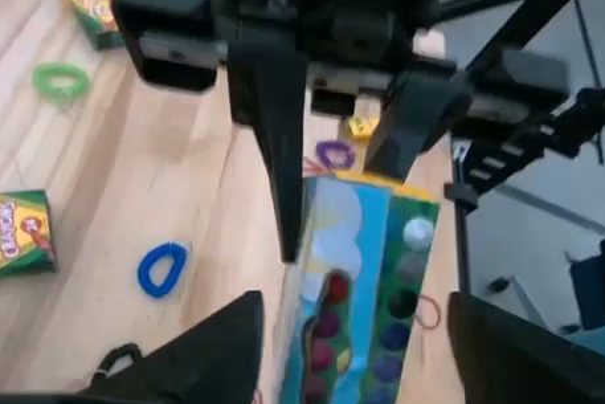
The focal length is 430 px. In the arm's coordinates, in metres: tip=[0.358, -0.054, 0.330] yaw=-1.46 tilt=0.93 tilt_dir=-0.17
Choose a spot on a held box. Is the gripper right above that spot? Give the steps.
Held box: at (348, 327)
Where the gripper would land: (359, 314)
Error right in the image ≈ -0.006 m
Error up in the image ≈ -0.005 m
Image right, in the arm's axes = (cos(yaw), sin(yaw)) = (cos(-1.46), sin(-1.46)) = (0.111, -0.994)
Image up, in the arm's axes = (-sin(yaw), cos(yaw)) = (0.994, 0.111)
Move = error right × image right + error up × image up = -0.006 × (0.111, -0.994) + (-0.005) × (0.994, 0.111) = (-0.006, 0.005) m
Target = tip + move = (0.358, -0.054) + (-0.006, 0.005) = (0.352, -0.049) m
Distance to move = √((-0.006)² + 0.005²) = 0.008 m
Lined up (within 0.02 m)? 0.008 < 0.02, so yes
